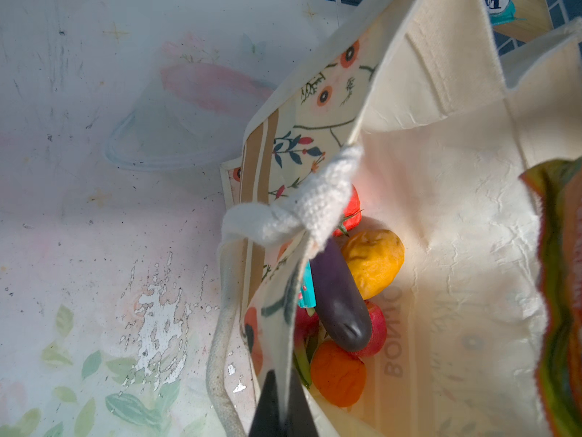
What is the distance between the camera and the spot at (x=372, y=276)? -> 26.6 centimetres or so.
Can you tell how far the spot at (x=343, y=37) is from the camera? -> Somewhere near 11.8 centimetres.
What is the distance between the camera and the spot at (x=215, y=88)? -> That's 37.9 centimetres.
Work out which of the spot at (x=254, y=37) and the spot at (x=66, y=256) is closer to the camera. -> That would be the spot at (x=66, y=256).
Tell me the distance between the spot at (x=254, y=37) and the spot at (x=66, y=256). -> 40.5 centimetres
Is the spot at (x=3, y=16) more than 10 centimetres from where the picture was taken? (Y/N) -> Y.
